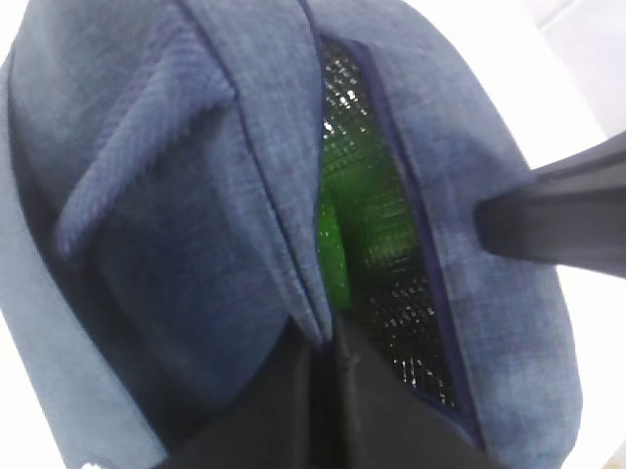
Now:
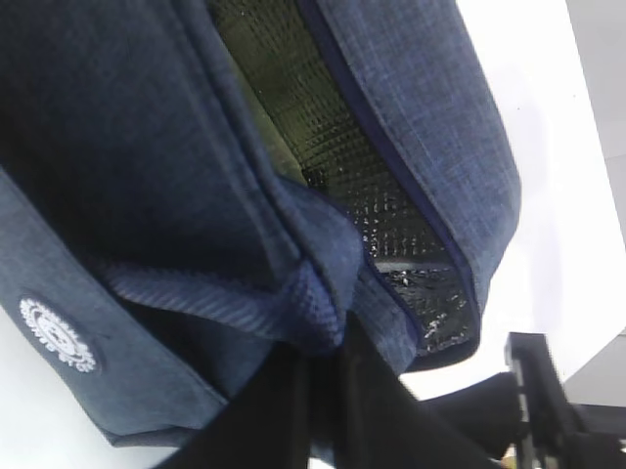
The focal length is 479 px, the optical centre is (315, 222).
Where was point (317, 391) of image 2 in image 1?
moved
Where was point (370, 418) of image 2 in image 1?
on the gripper
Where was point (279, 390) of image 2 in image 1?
on the gripper
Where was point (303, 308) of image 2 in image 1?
moved
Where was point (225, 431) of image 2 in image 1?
on the gripper
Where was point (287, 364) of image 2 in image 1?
on the gripper
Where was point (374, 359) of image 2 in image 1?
on the gripper
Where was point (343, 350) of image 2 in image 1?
on the gripper
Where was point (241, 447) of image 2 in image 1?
on the gripper
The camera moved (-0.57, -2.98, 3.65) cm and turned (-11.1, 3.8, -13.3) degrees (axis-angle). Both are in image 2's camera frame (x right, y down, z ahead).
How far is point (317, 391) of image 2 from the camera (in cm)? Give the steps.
Match in image 1: it moved, so can't triangulate
Estimated depth ≈ 9.5 cm
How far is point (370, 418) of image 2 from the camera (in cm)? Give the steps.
Match in image 1: it moves with the camera, so can't triangulate
Estimated depth ≈ 7.4 cm
